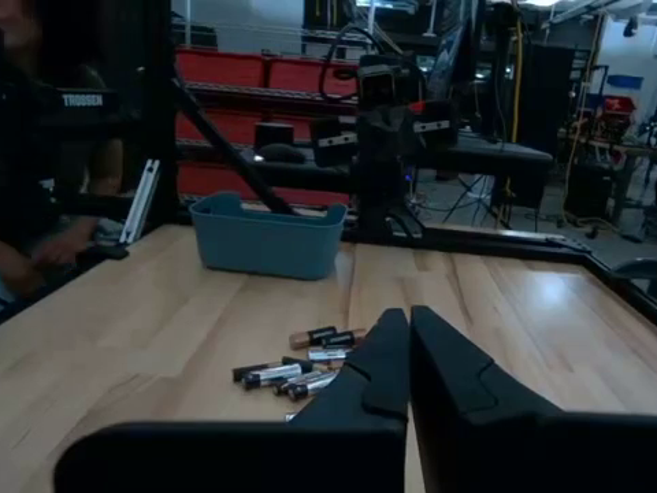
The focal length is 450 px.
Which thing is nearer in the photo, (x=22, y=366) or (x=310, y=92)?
(x=22, y=366)

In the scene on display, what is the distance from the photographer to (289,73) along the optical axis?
2.624 meters

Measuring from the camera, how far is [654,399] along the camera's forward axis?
0.390 metres

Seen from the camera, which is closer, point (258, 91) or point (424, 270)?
point (424, 270)

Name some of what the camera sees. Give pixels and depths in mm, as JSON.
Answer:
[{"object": "batteries", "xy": [297, 366], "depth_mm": 390}]

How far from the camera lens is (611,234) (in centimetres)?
397.5

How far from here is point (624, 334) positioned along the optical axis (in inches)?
19.87

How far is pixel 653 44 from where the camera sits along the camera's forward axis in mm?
4352

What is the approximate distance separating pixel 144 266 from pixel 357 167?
1.146ft

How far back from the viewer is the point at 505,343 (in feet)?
1.553

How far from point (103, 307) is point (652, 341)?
61.8 cm

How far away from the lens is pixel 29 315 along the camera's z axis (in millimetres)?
462

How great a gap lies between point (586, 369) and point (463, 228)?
0.483 meters

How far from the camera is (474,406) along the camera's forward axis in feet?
0.198

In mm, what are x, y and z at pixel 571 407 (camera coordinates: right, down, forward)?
(212, 140, 375)

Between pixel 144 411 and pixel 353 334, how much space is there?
0.200m

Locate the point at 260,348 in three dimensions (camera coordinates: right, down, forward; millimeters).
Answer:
(-64, 98, 432)

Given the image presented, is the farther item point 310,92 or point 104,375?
point 310,92
